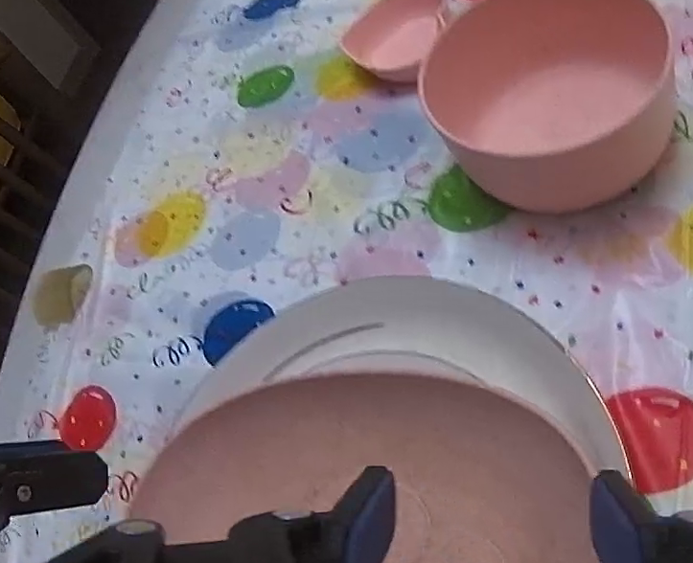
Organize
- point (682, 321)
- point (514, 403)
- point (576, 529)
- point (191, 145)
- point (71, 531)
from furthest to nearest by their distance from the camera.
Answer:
point (191, 145) → point (71, 531) → point (682, 321) → point (514, 403) → point (576, 529)

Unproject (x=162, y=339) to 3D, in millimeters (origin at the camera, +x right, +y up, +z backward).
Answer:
(-102, -30, -384)

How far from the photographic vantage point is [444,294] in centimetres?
27.4

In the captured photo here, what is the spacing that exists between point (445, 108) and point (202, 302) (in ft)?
0.540

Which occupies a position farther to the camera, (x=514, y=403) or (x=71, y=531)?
(x=71, y=531)

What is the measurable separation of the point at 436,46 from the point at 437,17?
0.355ft

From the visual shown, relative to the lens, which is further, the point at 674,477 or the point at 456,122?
the point at 456,122

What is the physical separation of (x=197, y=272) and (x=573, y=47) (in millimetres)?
232

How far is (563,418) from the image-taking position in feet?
0.763

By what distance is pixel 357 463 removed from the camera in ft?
0.871

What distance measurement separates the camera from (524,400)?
22.5cm

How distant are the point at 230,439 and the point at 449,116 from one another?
0.168 meters

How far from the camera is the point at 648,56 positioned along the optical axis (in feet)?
0.943

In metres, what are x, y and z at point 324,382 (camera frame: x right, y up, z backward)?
(-0.009, -0.038, -0.270)

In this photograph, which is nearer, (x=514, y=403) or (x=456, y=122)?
(x=514, y=403)

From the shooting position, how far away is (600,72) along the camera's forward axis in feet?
1.044

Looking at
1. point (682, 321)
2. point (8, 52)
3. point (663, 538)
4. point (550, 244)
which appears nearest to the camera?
point (663, 538)

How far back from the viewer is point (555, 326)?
278mm

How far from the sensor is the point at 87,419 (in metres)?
0.384

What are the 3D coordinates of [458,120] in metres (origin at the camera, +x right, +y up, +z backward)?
(0.050, 0.074, -0.319)

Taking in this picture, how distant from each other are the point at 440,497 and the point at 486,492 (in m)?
0.019

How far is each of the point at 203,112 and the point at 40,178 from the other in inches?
64.28

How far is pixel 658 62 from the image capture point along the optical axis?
0.915ft
